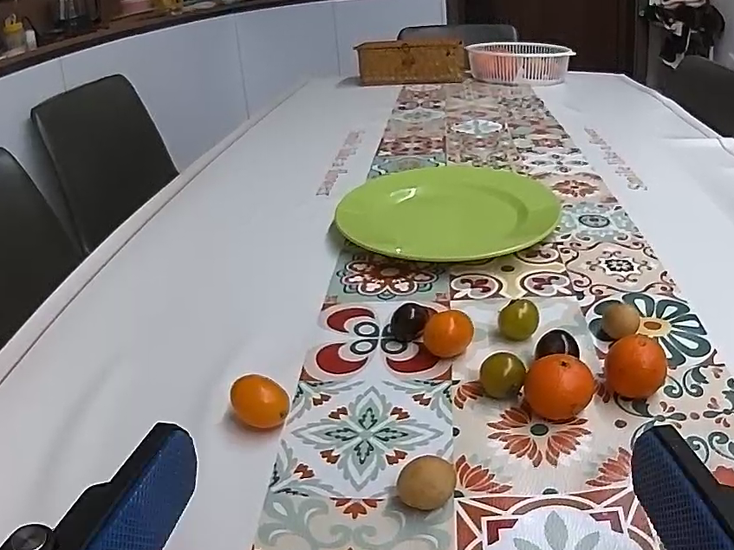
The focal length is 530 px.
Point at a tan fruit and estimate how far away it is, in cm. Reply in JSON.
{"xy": [424, 482], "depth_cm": 24.0}
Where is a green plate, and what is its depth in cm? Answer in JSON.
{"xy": [447, 212], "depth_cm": 53.9}
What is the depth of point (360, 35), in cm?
202.8
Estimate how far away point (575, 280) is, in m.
0.42
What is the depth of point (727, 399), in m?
0.29
